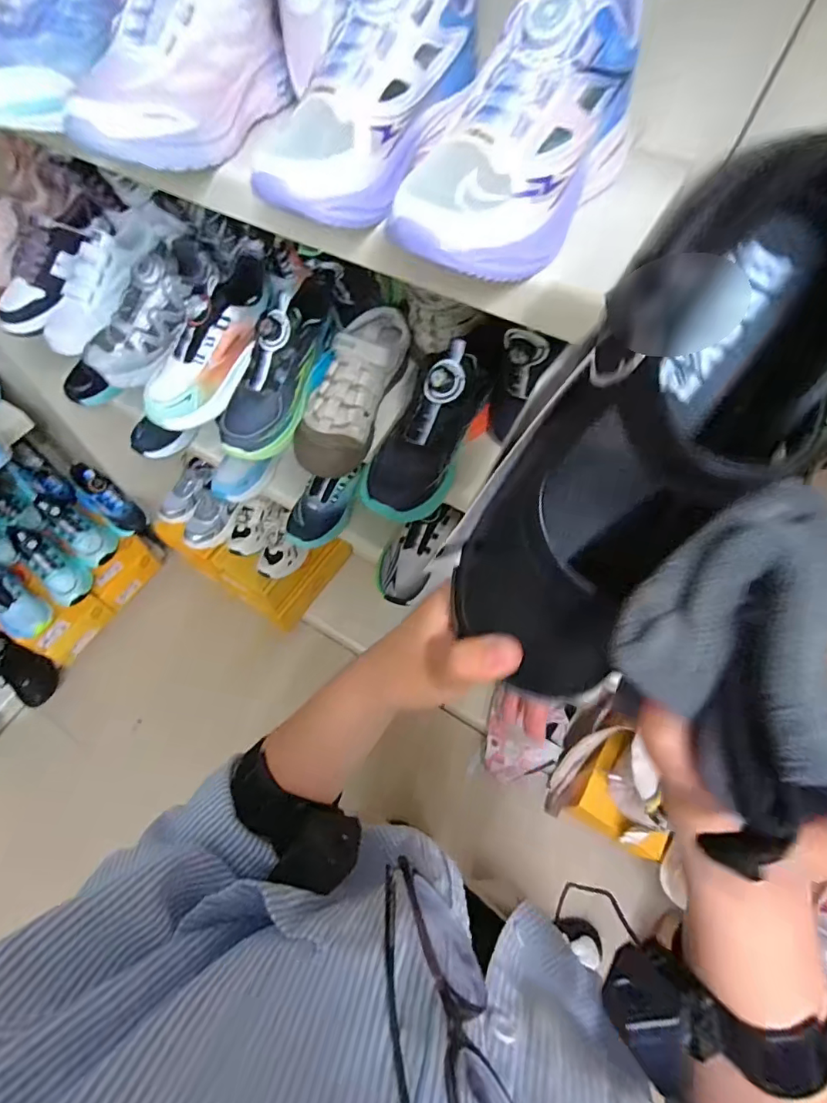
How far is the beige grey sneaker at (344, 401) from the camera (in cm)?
60.8
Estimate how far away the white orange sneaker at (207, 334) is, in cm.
64.1
